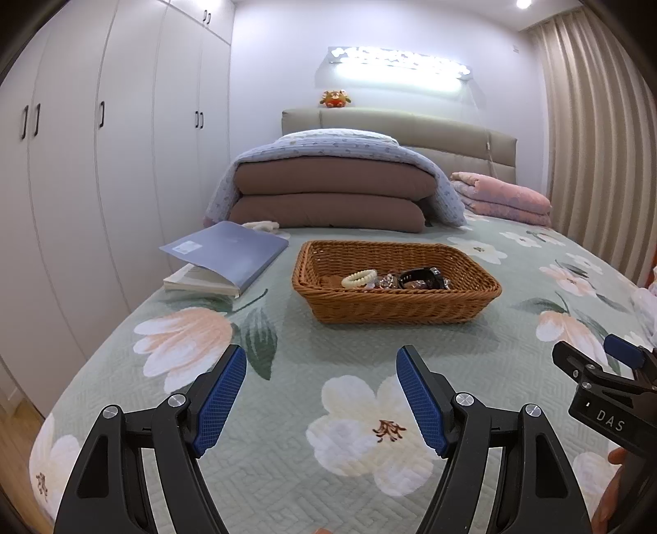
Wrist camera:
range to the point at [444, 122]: 146 cm
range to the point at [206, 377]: 8 cm
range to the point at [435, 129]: 147 cm
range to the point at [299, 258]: 37 cm
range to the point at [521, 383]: 21 cm
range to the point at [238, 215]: 75 cm
